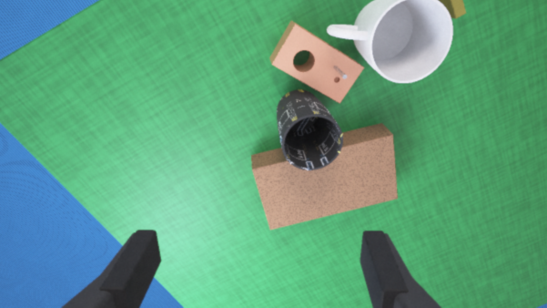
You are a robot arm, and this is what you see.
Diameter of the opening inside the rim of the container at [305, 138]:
6.8 cm
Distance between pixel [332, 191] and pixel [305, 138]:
9.5 cm
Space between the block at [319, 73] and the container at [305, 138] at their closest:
1.0 cm
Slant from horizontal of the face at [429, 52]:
86 deg
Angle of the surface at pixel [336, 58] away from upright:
90 deg
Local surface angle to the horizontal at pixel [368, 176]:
0 deg
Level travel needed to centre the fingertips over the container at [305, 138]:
11.5 cm
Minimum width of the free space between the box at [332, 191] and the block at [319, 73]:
6.3 cm
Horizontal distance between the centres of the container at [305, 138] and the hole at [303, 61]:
8.1 cm
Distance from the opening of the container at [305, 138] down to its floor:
10.5 cm
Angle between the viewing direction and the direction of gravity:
28 deg
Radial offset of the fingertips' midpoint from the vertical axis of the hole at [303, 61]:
7.5 cm
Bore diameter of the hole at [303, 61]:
2.8 cm
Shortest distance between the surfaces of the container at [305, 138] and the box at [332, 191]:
1.6 cm
